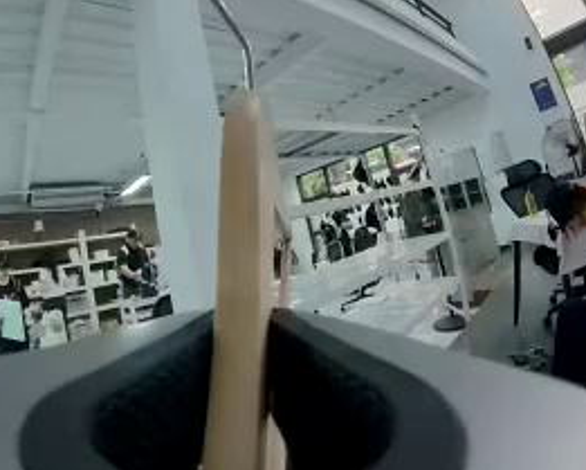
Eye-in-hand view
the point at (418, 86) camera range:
4317 mm
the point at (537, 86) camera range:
4016 mm
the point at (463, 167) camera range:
4671 mm
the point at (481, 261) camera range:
4574 mm
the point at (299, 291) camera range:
1811 mm
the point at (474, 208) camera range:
4635 mm
